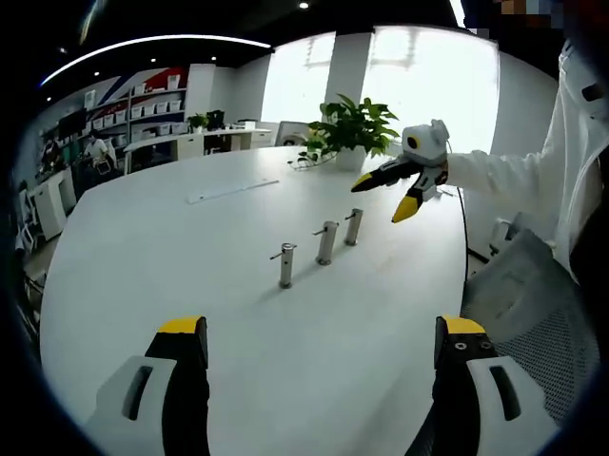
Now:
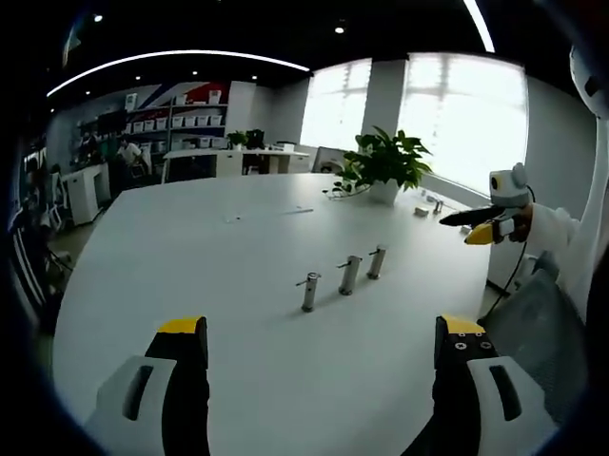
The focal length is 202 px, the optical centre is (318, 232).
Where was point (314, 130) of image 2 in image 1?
[276, 105]
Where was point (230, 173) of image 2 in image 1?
[192, 156]
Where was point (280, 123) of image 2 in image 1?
[240, 101]
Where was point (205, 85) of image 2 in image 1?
[163, 72]
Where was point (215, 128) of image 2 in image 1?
[175, 114]
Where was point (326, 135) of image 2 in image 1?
[289, 109]
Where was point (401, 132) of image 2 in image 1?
[367, 99]
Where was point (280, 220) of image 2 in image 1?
[246, 195]
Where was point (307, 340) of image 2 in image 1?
[291, 319]
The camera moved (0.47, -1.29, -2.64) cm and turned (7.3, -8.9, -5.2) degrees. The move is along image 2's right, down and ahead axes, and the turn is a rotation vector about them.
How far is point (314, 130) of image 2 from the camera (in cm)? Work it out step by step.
Same point in image 1: (276, 105)
Lens distortion: too large to triangulate
Estimated depth ≈ 387.7 cm
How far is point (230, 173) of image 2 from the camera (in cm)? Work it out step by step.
Same point in image 1: (192, 156)
Lens distortion: too large to triangulate
Estimated depth ≈ 268.4 cm
